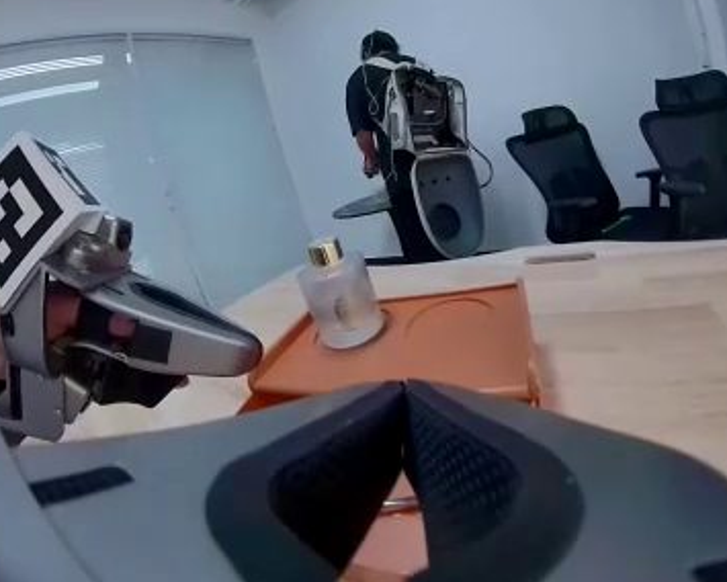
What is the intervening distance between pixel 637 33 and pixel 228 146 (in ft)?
9.484

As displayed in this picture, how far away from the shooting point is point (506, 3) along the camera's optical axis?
4.017 ft

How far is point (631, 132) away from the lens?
3.995 ft

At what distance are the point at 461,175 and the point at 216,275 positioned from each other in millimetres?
1860

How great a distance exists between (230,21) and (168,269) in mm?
2068

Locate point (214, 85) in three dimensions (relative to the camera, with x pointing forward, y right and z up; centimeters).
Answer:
(198.1, -122.6, 153.9)

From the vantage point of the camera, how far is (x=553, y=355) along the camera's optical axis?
0.282 meters

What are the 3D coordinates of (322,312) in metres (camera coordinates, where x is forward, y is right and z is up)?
(0.287, -0.037, -0.020)

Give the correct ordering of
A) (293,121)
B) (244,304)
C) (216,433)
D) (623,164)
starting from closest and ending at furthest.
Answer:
(216,433)
(244,304)
(623,164)
(293,121)

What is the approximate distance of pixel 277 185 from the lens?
2540mm

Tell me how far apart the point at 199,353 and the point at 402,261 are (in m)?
2.434

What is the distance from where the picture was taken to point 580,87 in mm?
1264

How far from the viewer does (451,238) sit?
51.87 inches

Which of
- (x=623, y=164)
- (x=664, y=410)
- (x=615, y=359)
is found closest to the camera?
(x=664, y=410)

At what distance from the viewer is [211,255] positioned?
7.198 feet

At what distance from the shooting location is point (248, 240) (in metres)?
2.409

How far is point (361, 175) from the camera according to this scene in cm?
234.4

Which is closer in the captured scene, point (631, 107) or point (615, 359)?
point (615, 359)

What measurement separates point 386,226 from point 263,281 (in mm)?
1112

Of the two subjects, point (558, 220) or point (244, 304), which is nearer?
point (244, 304)

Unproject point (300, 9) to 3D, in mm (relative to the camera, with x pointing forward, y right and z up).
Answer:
(1928, -618, 2311)

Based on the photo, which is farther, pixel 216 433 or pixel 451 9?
pixel 451 9

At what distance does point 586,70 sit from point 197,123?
2.657 m
